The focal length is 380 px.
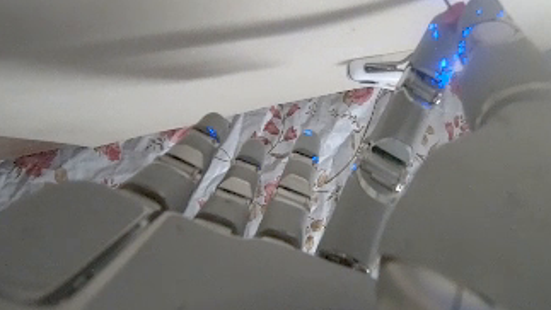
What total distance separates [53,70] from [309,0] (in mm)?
110

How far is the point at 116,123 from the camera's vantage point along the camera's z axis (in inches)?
13.40

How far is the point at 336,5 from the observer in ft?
0.507

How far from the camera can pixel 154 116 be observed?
1.171 feet

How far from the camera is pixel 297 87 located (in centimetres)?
36.4

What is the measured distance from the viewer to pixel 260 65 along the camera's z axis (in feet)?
0.767

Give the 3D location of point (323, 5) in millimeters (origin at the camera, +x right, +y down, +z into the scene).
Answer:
(20, -56, 152)

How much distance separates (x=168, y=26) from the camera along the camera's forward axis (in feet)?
0.482

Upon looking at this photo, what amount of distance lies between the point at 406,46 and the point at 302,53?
3.33 inches

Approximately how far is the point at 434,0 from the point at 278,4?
0.082m

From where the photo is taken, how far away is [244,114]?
2.048 feet

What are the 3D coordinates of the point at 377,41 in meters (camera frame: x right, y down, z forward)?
(0.065, -0.066, 0.231)

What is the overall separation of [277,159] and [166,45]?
0.463 m

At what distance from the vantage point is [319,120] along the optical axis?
63.0cm

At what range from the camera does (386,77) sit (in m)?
0.255

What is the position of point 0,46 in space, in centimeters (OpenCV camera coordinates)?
(-8.9, -3.3, 14.1)

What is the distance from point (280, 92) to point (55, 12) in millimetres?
265

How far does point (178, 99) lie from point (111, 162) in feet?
1.164
